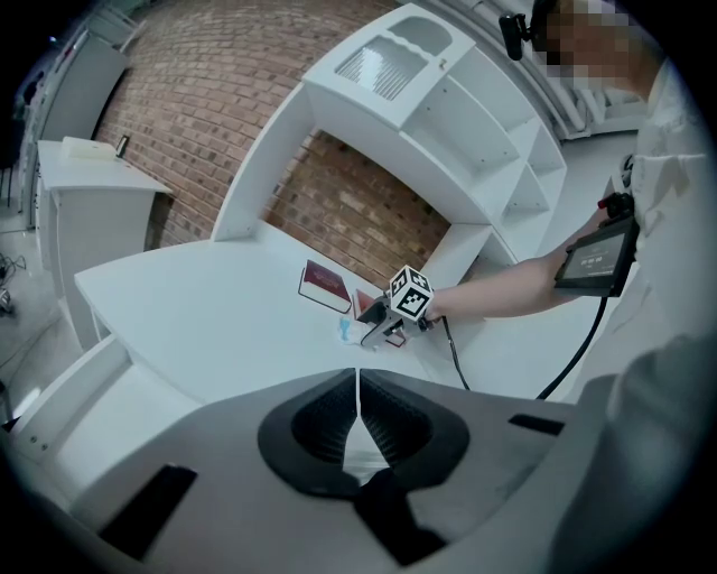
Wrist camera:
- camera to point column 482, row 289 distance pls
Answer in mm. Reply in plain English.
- The depth of point column 482, row 289 is 288 millimetres.
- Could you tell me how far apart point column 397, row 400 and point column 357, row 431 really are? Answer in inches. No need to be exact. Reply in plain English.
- The distance of point column 397, row 400 from point column 357, row 431 is about 8 inches.
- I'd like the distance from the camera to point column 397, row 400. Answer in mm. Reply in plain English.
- The estimated depth of point column 397, row 400 from the camera is 66 millimetres.
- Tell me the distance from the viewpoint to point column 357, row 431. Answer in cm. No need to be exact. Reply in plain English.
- Seen from the camera, point column 357, row 431 lies at a depth of 19 centimetres.
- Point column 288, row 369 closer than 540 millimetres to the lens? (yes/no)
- Yes
